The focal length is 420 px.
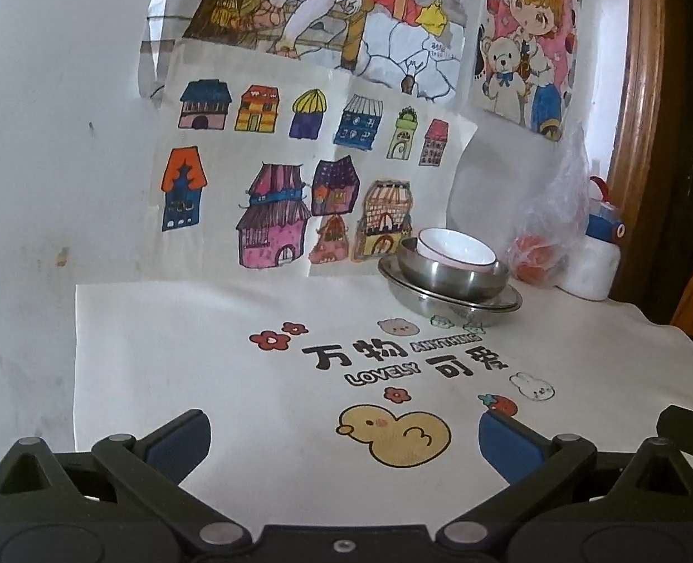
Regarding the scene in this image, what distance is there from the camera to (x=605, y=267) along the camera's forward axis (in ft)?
1.841

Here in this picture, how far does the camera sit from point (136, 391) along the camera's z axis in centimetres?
22.5

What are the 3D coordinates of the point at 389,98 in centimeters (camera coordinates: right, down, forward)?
(4.9, -20.8, 43.8)

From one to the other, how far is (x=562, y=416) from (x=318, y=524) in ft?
0.698

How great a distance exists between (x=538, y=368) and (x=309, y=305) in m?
0.223

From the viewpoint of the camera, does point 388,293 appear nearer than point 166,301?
No

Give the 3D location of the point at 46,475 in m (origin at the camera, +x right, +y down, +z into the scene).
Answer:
(-0.062, 0.038, 0.062)

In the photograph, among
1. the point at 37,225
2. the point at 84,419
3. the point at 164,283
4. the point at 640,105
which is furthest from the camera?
the point at 640,105

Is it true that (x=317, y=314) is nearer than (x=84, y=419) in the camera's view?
No

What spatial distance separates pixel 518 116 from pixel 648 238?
383 mm

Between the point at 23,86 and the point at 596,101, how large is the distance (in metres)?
0.859

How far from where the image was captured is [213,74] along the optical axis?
1.097ft

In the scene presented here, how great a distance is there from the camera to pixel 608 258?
55.7 cm

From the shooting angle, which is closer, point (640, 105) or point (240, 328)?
point (240, 328)

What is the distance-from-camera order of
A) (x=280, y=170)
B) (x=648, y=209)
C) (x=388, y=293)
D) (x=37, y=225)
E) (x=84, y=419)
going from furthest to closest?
(x=648, y=209)
(x=388, y=293)
(x=280, y=170)
(x=37, y=225)
(x=84, y=419)

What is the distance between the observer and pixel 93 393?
21.3cm

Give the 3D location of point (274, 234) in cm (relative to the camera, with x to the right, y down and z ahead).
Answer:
(-7.5, -5.0, 43.2)

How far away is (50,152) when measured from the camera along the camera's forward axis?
282 millimetres

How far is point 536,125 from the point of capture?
583mm

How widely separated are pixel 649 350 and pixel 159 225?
59.1 cm

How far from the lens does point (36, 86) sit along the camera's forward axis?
25.1cm

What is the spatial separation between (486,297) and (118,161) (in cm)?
37.1

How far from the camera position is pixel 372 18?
0.390 metres
